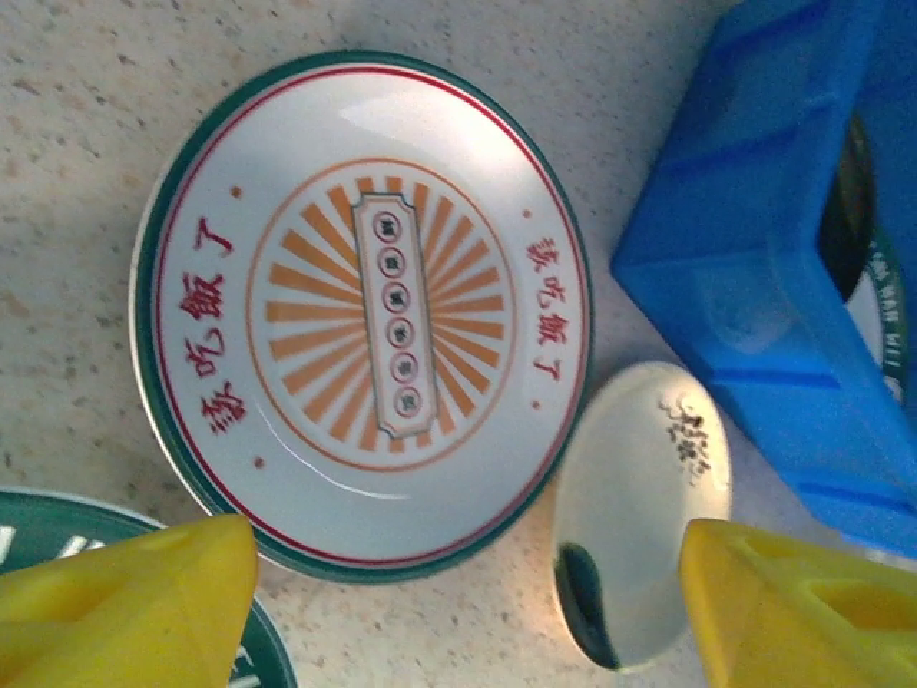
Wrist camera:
Q: If a grasp were aimed at the exact centre of this view, on which side of the white plate seen at <648, 455> would the gripper close, right or left?
A: left
Q: Pulling the white plate seen at <648, 455> toward the side edge of the photo it's farthest from: right or left?
A: left
